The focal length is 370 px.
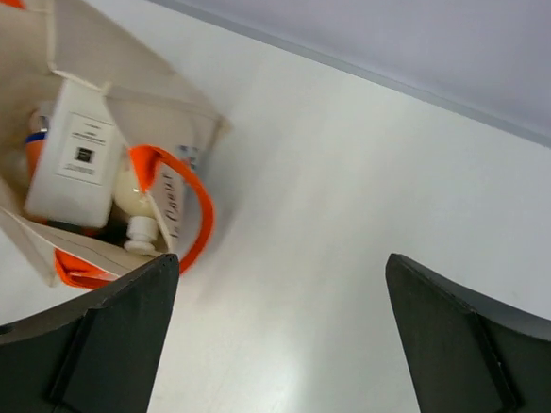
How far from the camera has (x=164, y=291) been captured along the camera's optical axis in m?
0.134

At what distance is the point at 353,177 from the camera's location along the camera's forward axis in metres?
0.518

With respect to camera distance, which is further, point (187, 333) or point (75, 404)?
point (187, 333)

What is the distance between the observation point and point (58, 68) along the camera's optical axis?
32.2 cm

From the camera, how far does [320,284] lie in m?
0.475

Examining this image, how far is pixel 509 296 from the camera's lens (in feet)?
1.464

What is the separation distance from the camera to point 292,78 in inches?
22.91

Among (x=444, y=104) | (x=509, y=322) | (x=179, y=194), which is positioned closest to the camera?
(x=509, y=322)

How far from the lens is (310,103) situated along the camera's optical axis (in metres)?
0.563

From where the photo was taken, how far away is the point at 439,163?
512mm

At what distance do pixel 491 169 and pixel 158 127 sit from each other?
0.438 m

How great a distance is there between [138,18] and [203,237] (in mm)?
449

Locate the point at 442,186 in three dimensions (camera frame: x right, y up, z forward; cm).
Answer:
(22.9, 2.8, 50.1)

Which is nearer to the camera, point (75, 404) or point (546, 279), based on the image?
point (75, 404)

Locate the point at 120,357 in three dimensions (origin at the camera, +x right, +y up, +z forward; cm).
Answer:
(-4.2, -4.1, 9.9)

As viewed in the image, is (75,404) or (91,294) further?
(91,294)

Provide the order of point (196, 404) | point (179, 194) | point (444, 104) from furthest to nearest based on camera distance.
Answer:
point (444, 104) → point (196, 404) → point (179, 194)

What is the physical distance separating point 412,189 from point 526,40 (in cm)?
21.4

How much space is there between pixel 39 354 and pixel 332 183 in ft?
1.544

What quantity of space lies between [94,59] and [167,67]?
10.6cm

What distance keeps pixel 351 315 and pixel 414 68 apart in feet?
1.195

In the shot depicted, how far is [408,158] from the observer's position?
51.9 centimetres

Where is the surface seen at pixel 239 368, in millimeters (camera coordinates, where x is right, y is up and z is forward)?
(-45, -200, 453)
